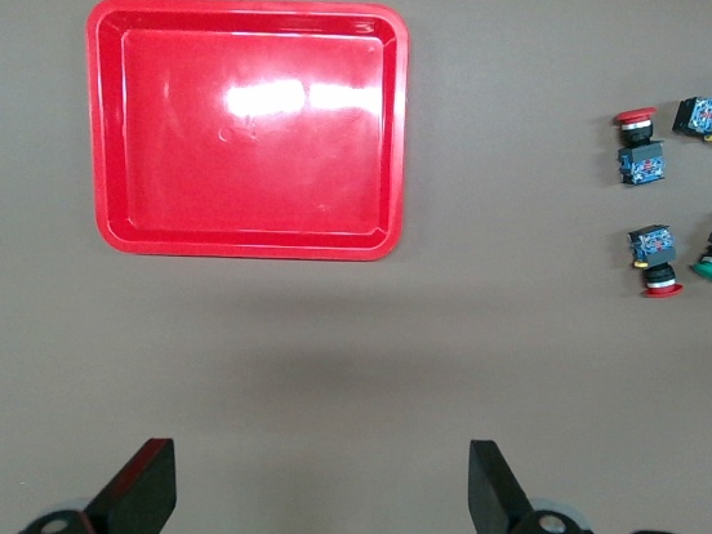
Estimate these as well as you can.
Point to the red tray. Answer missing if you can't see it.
(x=248, y=127)

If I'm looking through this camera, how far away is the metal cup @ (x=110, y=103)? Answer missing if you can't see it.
missing

